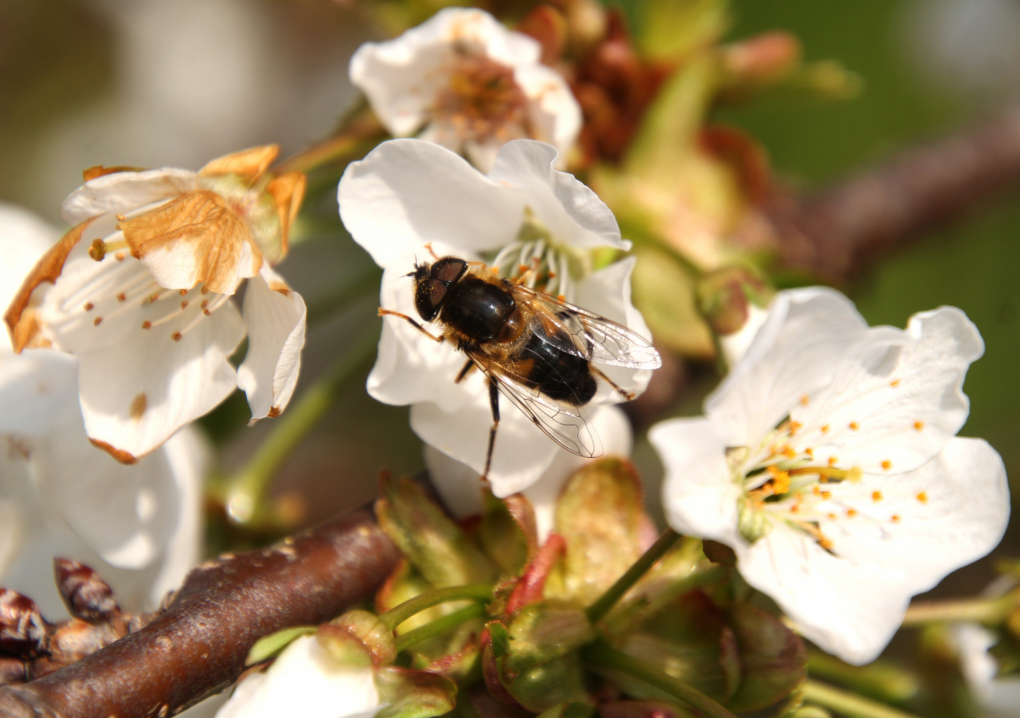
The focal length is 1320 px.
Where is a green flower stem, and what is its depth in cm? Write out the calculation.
Position in the image: (291, 435)
Edge pixels: (230, 515), (373, 332)
Size in pixels = √((373 - 230)² + (515 - 332)²) = 232 px
Real size ≈ 1.6 cm
Distance from the camera = focal length · real size / size in pixels = 1320 · 1.6 / 232 = 9.1 cm
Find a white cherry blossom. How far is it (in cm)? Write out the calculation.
Position in the image: (842, 466)
Edge pixels: (835, 292), (844, 659)
Size in pixels = √((844 - 835)² + (659 - 292)²) = 367 px
Real size ≈ 1.9 cm
Distance from the camera = focal length · real size / size in pixels = 1320 · 1.9 / 367 = 6.8 cm
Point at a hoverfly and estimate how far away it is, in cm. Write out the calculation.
Position in the image: (526, 347)
Edge pixels: (408, 273), (628, 400)
Size in pixels = √((628 - 408)² + (400 - 273)²) = 254 px
Real size ≈ 1.5 cm
Distance from the camera = focal length · real size / size in pixels = 1320 · 1.5 / 254 = 7.8 cm
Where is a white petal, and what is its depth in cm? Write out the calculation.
Position in the image: (543, 488)
Edge pixels: (440, 496), (631, 445)
Size in pixels = √((631 - 440)² + (496 - 445)²) = 198 px
Real size ≈ 1.1 cm
Distance from the camera = focal length · real size / size in pixels = 1320 · 1.1 / 198 = 7.3 cm
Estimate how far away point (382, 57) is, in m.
0.08
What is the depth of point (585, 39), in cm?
9.6
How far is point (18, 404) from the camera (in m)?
0.08
